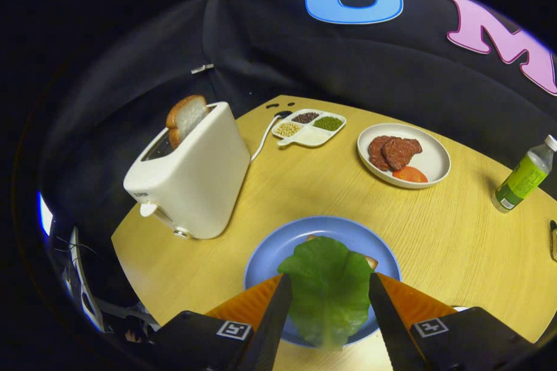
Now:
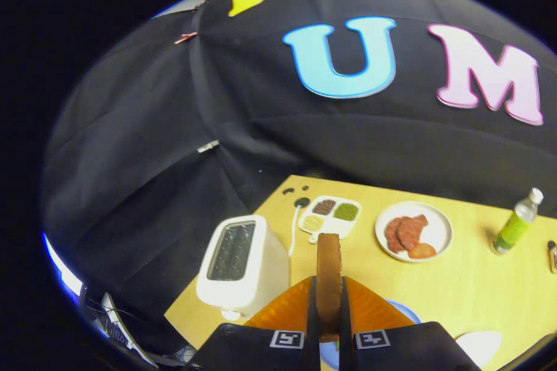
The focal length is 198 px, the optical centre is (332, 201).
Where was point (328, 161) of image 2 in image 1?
[321, 84]
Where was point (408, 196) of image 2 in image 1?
[403, 123]
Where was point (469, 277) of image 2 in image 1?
[464, 221]
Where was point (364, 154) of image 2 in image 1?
[360, 78]
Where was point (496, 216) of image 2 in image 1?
[499, 170]
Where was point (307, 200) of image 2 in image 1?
[289, 112]
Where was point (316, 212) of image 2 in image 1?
[294, 121]
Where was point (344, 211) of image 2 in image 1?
[326, 122]
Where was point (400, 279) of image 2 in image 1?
[378, 202]
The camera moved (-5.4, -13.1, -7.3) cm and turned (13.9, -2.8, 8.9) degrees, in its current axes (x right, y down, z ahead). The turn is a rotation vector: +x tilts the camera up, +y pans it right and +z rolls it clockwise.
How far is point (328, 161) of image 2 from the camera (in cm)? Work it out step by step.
Same point in image 1: (321, 84)
Lens distortion: too large to triangulate
Depth by eye ~ 73.9 cm
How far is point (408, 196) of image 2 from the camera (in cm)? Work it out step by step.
Same point in image 1: (403, 123)
Lens distortion: too large to triangulate
Depth by eye ~ 62.9 cm
